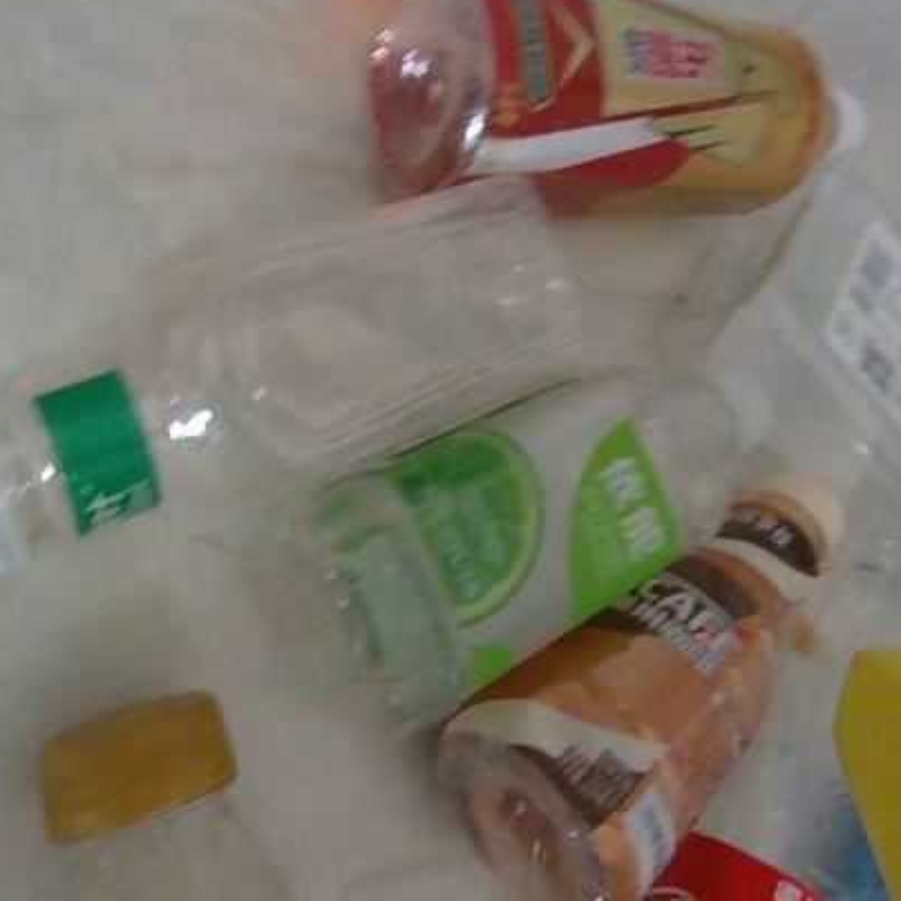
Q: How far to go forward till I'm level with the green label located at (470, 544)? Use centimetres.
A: 9.5 cm.
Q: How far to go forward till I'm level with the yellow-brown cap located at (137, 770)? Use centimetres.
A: 5.4 cm.
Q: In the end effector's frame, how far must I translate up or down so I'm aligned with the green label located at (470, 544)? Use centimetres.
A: 5.2 cm down.
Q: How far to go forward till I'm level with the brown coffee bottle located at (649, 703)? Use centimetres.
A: 8.8 cm.
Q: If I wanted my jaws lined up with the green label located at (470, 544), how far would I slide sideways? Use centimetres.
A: 1.8 cm to the right.
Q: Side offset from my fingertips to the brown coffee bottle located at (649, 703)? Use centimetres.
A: 6.3 cm to the right.
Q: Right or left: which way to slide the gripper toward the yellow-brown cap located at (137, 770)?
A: Left.
